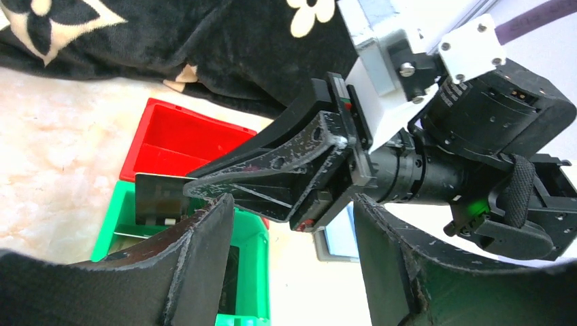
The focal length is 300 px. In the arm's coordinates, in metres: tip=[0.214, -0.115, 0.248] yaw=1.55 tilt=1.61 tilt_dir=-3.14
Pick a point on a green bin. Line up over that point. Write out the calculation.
Green bin: pixel (249, 240)
Spot straight below the gripper: (183, 318)
Gap right in the image ≈ 0.051 m
Gap up in the image ≈ 0.088 m
Image right, in the arm's axes = (cos(yaw), sin(yaw)) = (cos(1.55), sin(1.55)) = (0.021, 1.000)
Image up, in the arm's axes = (-sin(yaw), cos(yaw)) = (-1.000, 0.021)
Move = gap right × image right + gap up × image up = 0.051 × (0.021, 1.000) + 0.088 × (-1.000, 0.021) = (-0.087, 0.053) m
Goal = tip + move = (0.214, -0.115) + (-0.087, 0.053) = (0.127, -0.062) m
Length of the move = √((-0.087)² + 0.053²) = 0.102 m
Lined up before moving (within 0.02 m)? 0.102 ≥ 0.02, so no
